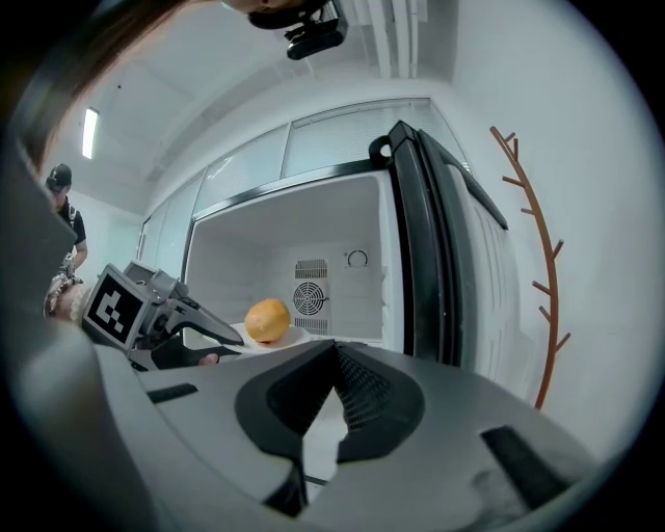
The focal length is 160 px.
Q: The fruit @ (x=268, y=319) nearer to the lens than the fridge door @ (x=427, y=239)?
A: No
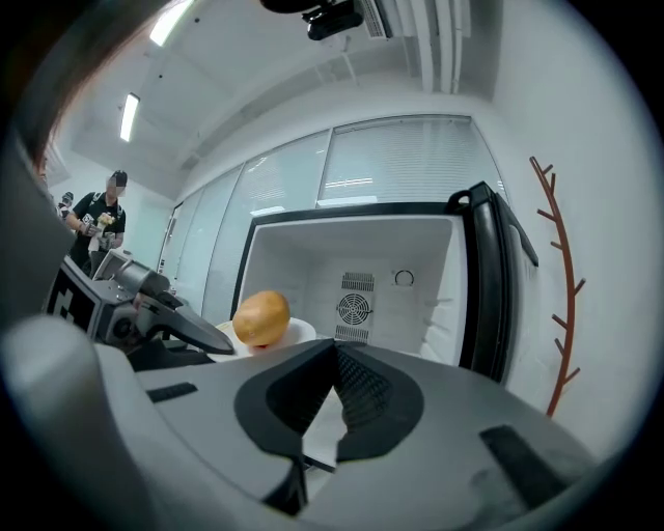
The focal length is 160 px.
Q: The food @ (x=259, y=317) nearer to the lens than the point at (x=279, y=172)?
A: Yes
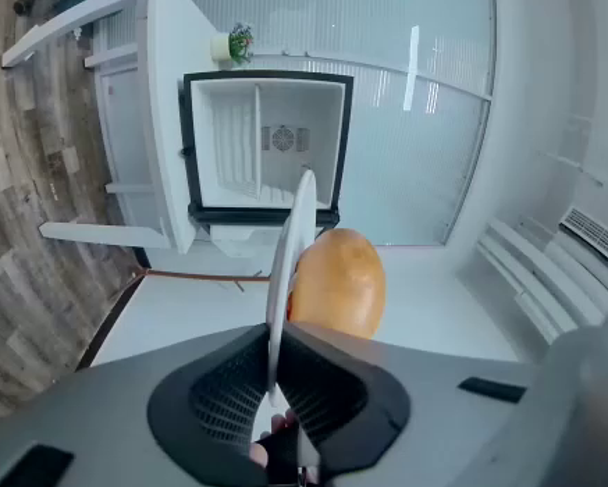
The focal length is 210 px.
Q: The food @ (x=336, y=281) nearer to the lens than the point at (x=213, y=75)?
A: Yes
